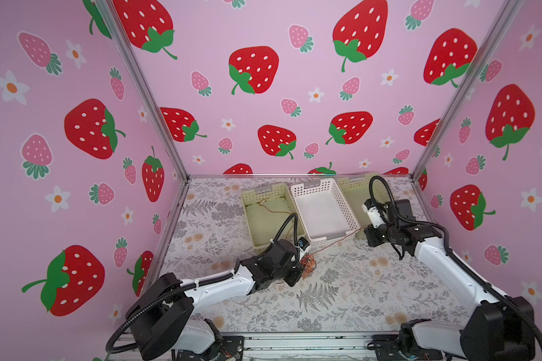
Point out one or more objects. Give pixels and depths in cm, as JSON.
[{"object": "white perforated basket", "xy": [322, 213], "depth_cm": 106.6}]
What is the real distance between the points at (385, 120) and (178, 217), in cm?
100.6
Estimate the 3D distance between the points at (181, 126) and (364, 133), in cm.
81.1
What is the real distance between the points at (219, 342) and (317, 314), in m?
0.326
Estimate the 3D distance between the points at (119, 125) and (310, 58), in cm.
67.5
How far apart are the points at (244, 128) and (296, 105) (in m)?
0.252
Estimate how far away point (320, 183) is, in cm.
111.6
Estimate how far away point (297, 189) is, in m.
1.103
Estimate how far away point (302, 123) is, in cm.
104.8
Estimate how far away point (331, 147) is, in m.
1.146
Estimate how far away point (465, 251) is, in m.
0.926
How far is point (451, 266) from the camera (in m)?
0.503
